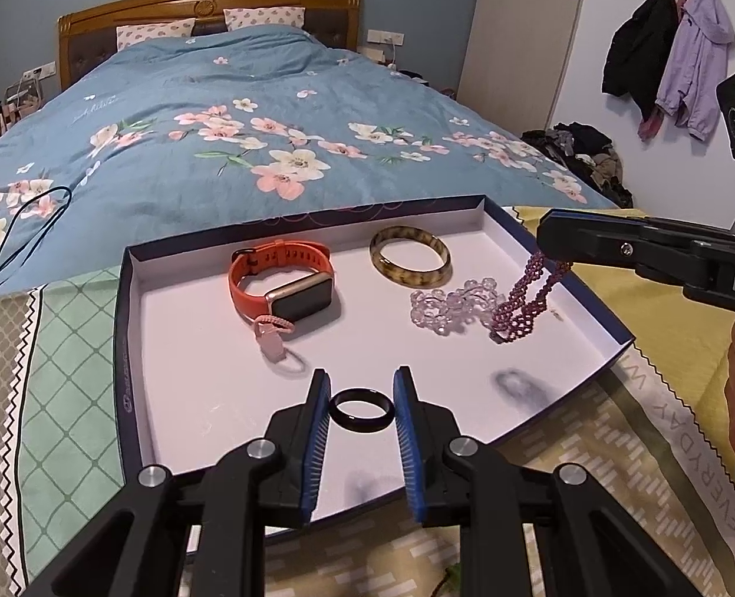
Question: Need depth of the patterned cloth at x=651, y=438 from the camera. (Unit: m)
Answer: Approximately 0.181 m

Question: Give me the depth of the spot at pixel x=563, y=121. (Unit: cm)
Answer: Approximately 163.1 cm

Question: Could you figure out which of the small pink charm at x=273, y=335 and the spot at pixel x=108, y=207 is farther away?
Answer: The spot at pixel x=108, y=207

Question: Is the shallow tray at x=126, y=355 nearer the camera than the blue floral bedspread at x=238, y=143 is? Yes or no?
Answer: Yes

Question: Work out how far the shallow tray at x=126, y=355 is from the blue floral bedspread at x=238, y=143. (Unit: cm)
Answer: Approximately 45.0 cm

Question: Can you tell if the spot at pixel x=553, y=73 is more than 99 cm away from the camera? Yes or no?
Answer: Yes

